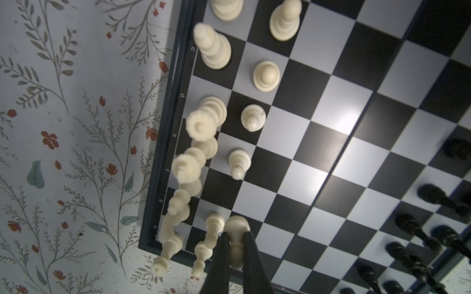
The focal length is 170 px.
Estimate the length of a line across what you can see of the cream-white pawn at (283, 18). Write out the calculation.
True size ≈ 1.6 cm
Opposite edges: (270, 17), (299, 21)
Apparent size = √((299 - 270)² + (21 - 17)²) = 29 px
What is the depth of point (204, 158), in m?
0.093
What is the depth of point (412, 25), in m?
0.090
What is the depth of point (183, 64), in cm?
10.6
